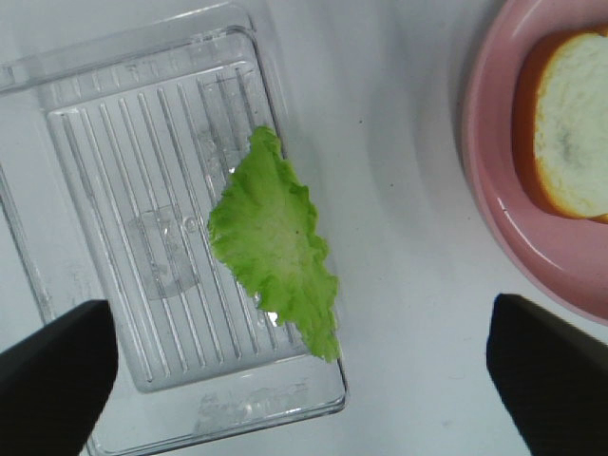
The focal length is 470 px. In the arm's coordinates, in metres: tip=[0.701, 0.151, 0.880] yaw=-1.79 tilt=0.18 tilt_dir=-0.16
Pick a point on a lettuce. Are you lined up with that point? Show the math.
Lettuce: at (262, 220)
Spot straight below the gripper: (300, 231)
Gap right in the picture ≈ -0.020 m
Gap up in the picture ≈ 0.000 m
Picture right, in the arm's axes = (cos(yaw), sin(yaw)) = (cos(-1.79), sin(-1.79)) = (-0.217, -0.976)
Picture up, in the arm's axes = (-sin(yaw), cos(yaw)) = (0.976, -0.217)
Move = gap right · picture right + gap up · picture up = -0.020 · (-0.217, -0.976) + 0.000 · (0.976, -0.217) = (0.004, 0.020) m
New position = tip + move = (0.701, 0.151) + (0.004, 0.020) = (0.705, 0.171) m
Distance to move = √(0.004² + 0.020²) = 0.02040 m
Lined up (within 0.02 m)? 0.02040 ≥ 0.02, so no
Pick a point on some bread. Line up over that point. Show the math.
Bread: at (560, 102)
Spot straight below the gripper: (300, 231)
Gap right in the picture ≈ 0.124 m
Gap up in the picture ≈ 0.065 m
Picture right, in the arm's axes = (cos(yaw), sin(yaw)) = (cos(-1.79), sin(-1.79)) = (-0.217, -0.976)
Picture up, in the arm's axes = (-sin(yaw), cos(yaw)) = (0.976, -0.217)
Move = gap right · picture right + gap up · picture up = 0.124 · (-0.217, -0.976) + 0.065 · (0.976, -0.217) = (0.037, -0.135) m
New position = tip + move = (0.701, 0.151) + (0.037, -0.135) = (0.738, 0.016) m
Distance to move = √(0.037² + (-0.135)²) = 0.140 m
Already lined up (within 0.02 m)? 0.140 ≥ 0.02, so no
